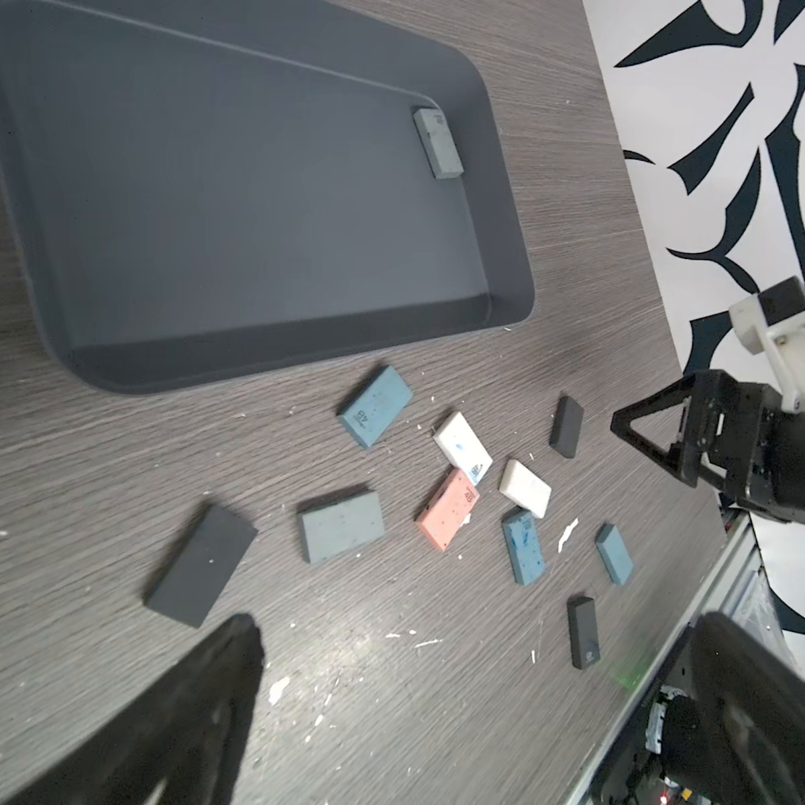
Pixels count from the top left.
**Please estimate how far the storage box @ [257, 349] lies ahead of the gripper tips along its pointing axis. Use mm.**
160 millimetres

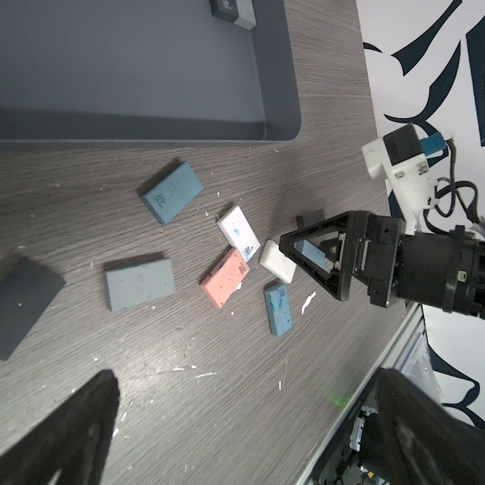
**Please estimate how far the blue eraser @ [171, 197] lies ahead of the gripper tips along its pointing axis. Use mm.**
132 millimetres

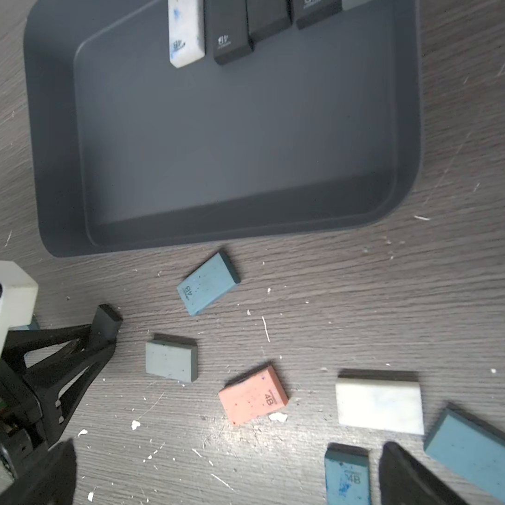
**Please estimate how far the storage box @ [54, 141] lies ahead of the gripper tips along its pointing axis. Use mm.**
225 millimetres

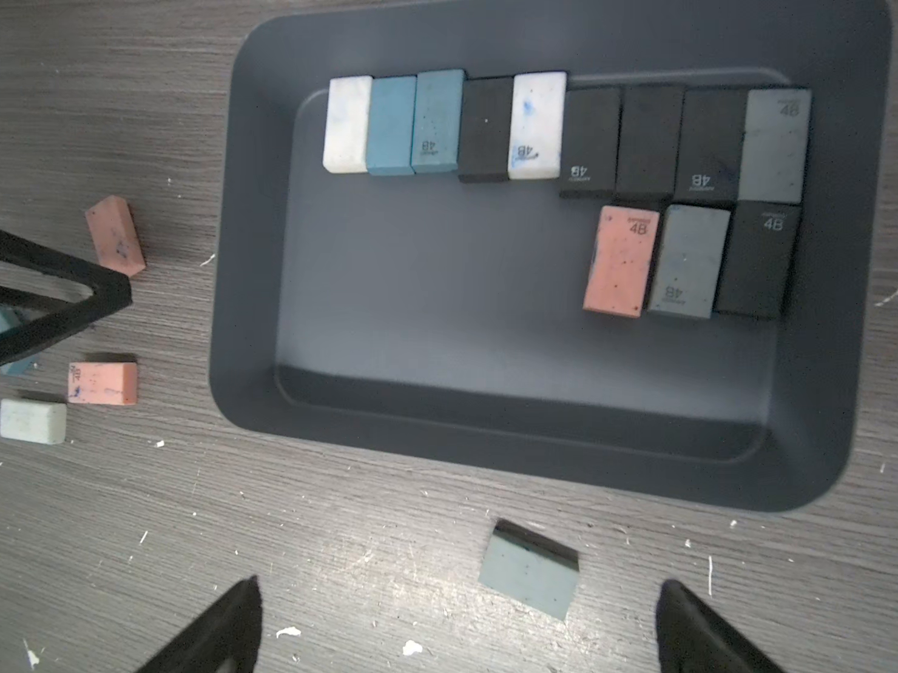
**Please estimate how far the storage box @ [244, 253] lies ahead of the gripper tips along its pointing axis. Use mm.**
150 millimetres

